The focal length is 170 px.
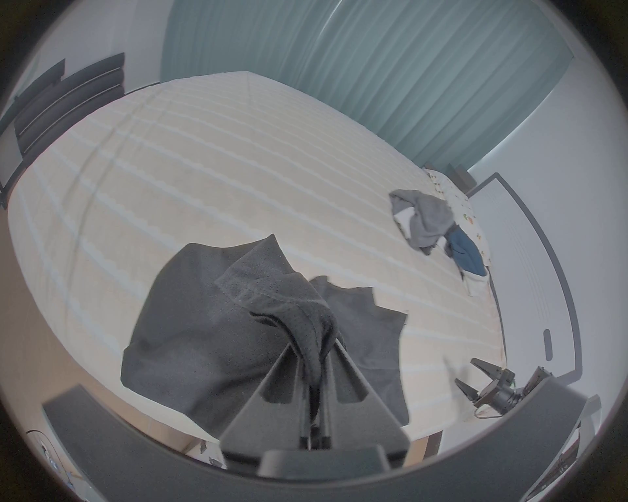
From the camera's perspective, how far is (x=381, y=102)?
0.99 meters

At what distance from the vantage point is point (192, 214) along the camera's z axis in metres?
0.23

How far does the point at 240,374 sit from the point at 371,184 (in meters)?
0.57

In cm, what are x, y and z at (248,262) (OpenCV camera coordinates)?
(-7.8, 1.4, 19.9)

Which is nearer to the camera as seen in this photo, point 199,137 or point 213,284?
point 213,284

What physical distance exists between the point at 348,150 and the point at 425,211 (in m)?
0.36

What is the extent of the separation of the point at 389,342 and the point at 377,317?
5.2 centimetres

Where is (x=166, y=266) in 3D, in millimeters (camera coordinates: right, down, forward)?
(-183, 19, 172)

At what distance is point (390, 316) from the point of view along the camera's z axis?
0.939 feet

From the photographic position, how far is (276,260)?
21.8 cm

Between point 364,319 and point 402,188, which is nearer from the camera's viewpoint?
point 364,319

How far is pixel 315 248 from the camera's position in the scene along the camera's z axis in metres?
0.30

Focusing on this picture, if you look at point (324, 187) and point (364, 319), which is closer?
point (364, 319)

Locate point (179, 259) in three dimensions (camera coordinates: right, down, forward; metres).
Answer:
(-0.166, 0.010, 0.180)

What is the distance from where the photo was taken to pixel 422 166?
4.409 ft

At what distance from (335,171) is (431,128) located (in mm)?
1330

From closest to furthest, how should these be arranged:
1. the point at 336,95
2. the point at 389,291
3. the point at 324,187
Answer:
the point at 389,291 → the point at 324,187 → the point at 336,95

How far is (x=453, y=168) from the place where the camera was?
4.048 feet

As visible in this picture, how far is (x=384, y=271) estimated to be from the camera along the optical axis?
0.35 m

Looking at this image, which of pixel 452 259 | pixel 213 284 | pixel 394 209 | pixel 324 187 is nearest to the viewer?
pixel 213 284

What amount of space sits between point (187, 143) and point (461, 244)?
0.90 meters

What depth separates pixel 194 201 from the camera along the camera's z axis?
0.24 meters

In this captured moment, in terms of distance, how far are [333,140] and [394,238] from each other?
43.8cm
